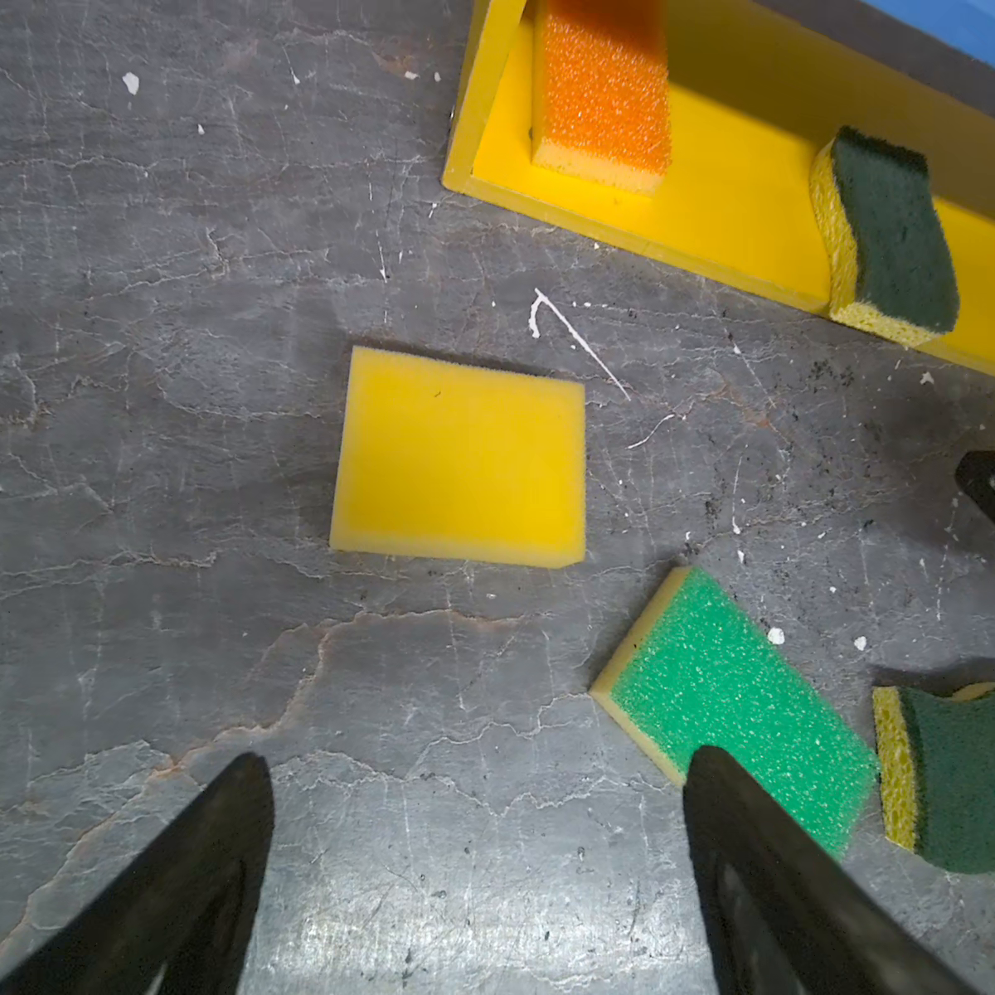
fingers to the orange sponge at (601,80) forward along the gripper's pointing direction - 274mm
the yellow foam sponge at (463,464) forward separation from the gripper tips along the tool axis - 132mm
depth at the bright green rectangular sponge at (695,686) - 230mm
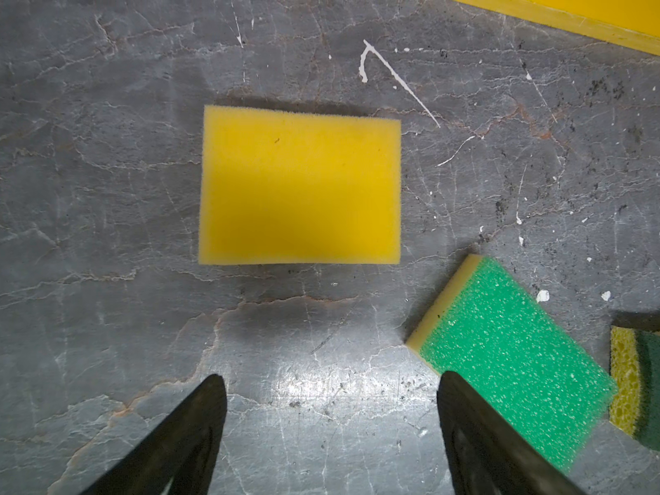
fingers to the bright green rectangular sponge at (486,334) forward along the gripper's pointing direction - 55mm
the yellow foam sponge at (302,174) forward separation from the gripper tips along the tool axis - 73mm
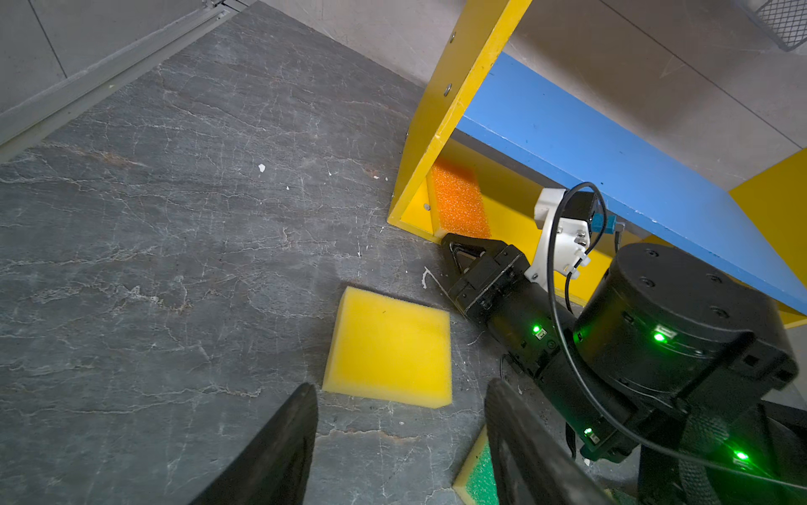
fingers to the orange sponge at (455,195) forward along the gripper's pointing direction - 277mm
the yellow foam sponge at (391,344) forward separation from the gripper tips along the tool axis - 105mm
